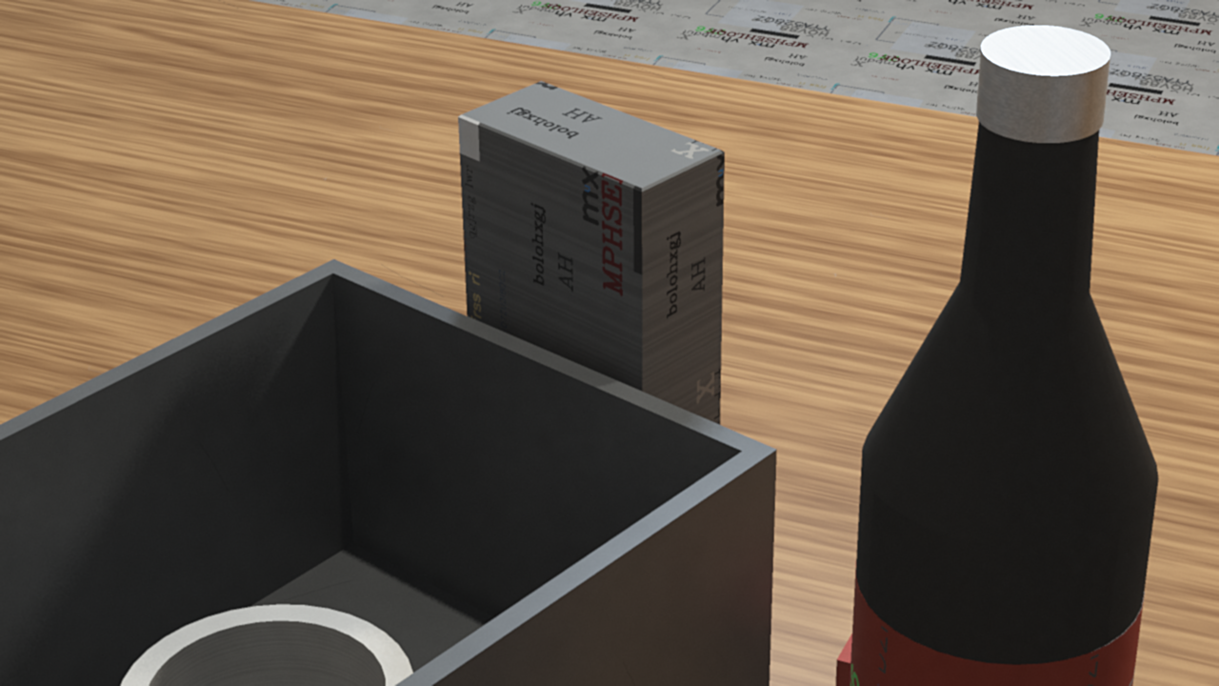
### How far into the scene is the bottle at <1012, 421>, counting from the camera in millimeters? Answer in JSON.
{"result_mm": 578}

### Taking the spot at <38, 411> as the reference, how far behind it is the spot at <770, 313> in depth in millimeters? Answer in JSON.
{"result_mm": 297}

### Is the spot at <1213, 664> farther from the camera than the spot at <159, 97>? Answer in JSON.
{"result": false}

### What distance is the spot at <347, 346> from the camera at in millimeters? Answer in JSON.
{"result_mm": 859}

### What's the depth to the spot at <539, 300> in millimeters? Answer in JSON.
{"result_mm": 807}

